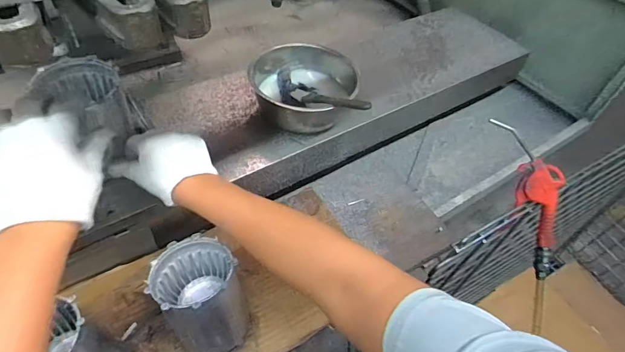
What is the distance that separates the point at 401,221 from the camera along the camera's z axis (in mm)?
654

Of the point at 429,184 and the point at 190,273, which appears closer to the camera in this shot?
the point at 190,273

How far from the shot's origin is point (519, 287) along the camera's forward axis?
1194 mm

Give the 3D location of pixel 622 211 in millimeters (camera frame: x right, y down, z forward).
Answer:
(1125, 130, 1396)

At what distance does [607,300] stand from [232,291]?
61.00 inches

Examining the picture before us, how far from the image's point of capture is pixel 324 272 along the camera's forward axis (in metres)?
0.380

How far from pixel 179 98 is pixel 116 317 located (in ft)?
1.269

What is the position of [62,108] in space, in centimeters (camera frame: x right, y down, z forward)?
(-22.5, -6.1, 34.6)

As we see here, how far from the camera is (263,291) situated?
0.530 metres

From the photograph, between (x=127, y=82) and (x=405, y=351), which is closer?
(x=405, y=351)

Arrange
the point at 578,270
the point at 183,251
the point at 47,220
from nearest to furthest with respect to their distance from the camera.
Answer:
1. the point at 47,220
2. the point at 183,251
3. the point at 578,270

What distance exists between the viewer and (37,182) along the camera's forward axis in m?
0.325

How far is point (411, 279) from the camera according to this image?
36.4 centimetres

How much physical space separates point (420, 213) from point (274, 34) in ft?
2.230

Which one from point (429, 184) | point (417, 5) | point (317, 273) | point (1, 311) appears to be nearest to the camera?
point (1, 311)

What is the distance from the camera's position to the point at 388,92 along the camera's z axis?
0.767 metres

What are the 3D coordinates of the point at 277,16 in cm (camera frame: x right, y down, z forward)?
(-10.1, -46.6, 112.1)

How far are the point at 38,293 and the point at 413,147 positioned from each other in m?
0.737

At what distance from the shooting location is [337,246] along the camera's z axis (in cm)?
38.1

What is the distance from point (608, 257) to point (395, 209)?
1.351 metres

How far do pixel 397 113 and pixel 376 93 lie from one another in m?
0.061

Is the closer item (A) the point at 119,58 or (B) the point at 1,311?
(B) the point at 1,311

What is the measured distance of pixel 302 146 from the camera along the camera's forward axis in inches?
26.24
